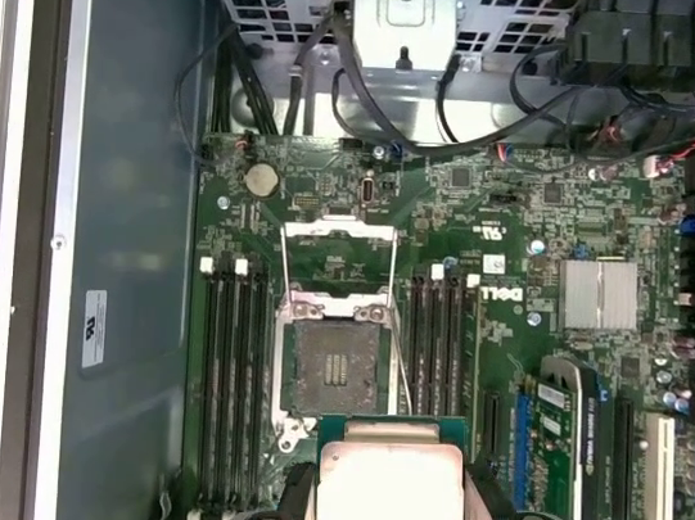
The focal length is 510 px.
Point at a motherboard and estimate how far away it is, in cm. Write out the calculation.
Pixel: (492, 290)
Edges: (191, 327), (690, 349)
Size in the image = sqrt((690 - 191)^2 + (349 - 327)^2) = 499 px
True size: about 30.4 cm
Distance from the camera = focal length * true size / size in the image = 510 * 30.4 / 499 = 31.1 cm
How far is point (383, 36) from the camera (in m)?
0.238
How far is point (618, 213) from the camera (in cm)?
31.7
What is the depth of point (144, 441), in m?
0.261
